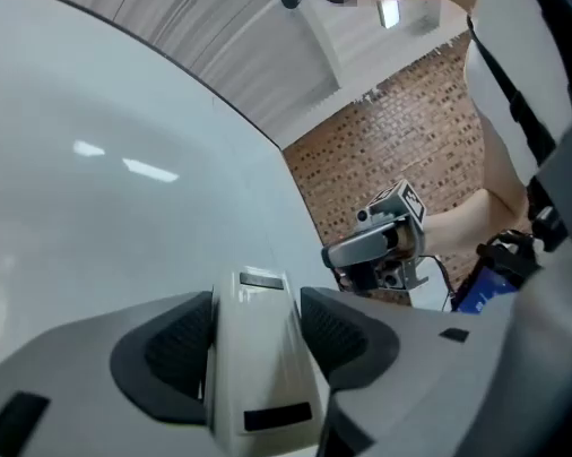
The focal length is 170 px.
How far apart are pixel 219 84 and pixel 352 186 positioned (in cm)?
188.0

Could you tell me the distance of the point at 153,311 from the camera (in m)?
0.061

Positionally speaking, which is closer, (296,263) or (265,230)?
(265,230)

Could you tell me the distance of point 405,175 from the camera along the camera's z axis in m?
1.624

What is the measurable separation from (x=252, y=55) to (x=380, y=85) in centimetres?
151.4

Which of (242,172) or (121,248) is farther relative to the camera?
(242,172)

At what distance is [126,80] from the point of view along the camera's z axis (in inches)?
5.12

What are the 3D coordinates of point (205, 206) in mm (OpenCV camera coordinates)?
(-114, -30, 221)

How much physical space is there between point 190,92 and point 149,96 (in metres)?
0.151

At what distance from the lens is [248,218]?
1.017 feet

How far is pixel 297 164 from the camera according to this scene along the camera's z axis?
2.180 meters

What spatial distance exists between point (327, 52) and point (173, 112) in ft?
6.285

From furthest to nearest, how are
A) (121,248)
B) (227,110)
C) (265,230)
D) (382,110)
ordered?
(382,110) → (227,110) → (265,230) → (121,248)

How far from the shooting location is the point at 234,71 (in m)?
1.269

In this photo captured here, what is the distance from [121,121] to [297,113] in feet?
8.495

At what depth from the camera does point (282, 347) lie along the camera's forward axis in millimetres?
87

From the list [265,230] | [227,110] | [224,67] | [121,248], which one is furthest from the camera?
[224,67]

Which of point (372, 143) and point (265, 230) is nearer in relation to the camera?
point (265, 230)

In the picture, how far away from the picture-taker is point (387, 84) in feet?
4.857

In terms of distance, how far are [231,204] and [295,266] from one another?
22.4 centimetres

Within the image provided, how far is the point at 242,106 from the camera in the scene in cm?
177.8

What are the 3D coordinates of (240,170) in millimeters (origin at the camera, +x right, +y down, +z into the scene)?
(-100, -129, 352)

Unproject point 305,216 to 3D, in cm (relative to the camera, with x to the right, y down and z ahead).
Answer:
(7.6, -4.4, 65.3)
